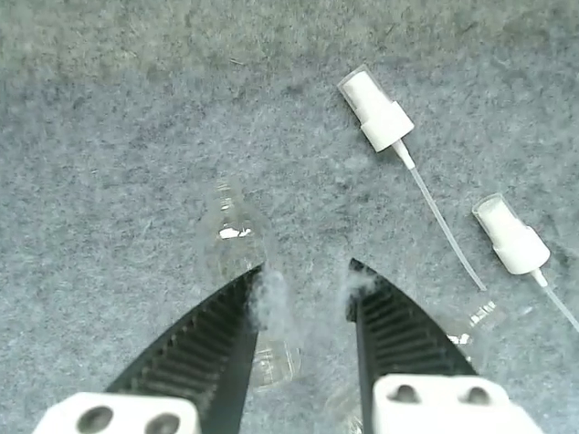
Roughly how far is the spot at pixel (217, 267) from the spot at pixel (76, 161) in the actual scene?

The distance is about 9.7 centimetres.

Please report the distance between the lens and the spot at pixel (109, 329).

It's roughly 24.5 centimetres from the lens.

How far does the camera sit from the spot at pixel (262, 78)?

22.0 centimetres.

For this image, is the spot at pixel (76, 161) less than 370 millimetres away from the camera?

Yes

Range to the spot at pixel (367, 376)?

8.7 centimetres or so.

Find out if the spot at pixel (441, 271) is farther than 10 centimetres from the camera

Yes

